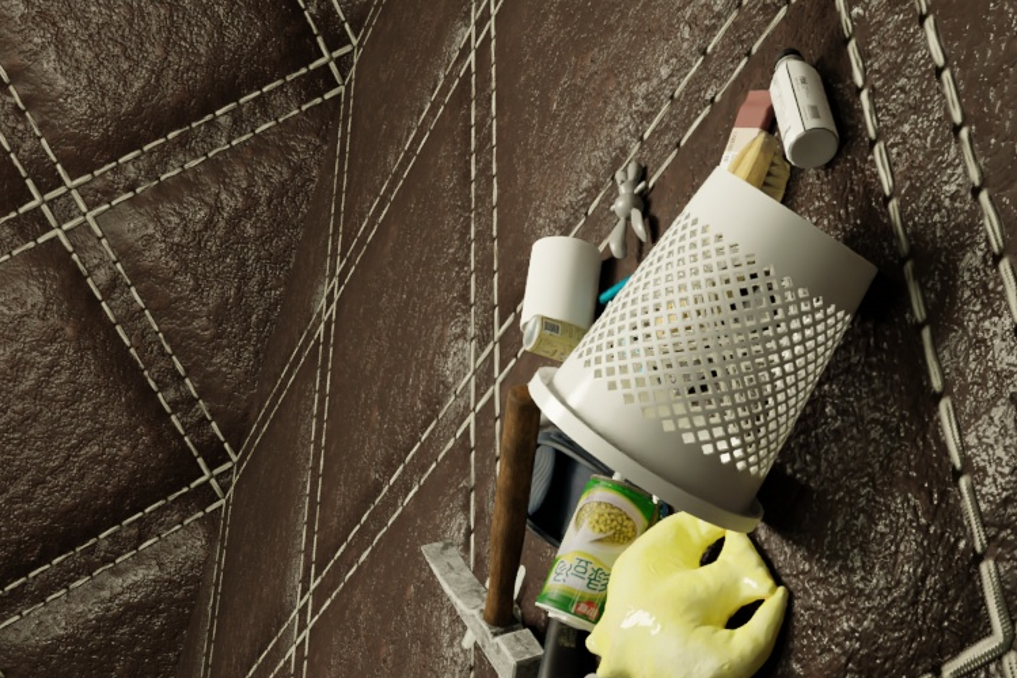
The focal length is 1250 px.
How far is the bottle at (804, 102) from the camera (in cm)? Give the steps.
Opposite edges: (785, 55), (820, 167)
Actual size ≈ 9.3 cm
Apparent size = √((820 - 785)² + (167 - 55)²) = 117 px
Depth = focal length × actual size / apparent size = 1250 × 9.3 / 117 = 99.4 cm
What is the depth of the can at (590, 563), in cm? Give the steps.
Opposite edges: (631, 485), (559, 621)
Actual size ≈ 12.6 cm
Apparent size = √((631 - 559)² + (621 - 485)²) = 154 px
Depth = focal length × actual size / apparent size = 1250 × 12.6 / 154 = 102.3 cm
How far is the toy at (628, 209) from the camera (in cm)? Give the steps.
Opposite edges: (635, 160), (613, 258)
Actual size ≈ 10.0 cm
Apparent size = √((635 - 613)² + (258 - 160)²) = 100 px
Depth = focal length × actual size / apparent size = 1250 × 10.0 / 100 = 125.0 cm
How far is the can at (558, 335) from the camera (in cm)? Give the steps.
Opposite edges: (521, 325), (581, 341)
Actual size ≈ 6.1 cm
Apparent size = √((581 - 521)² + (341 - 325)²) = 62 px
Depth = focal length × actual size / apparent size = 1250 × 6.1 / 62 = 123.0 cm
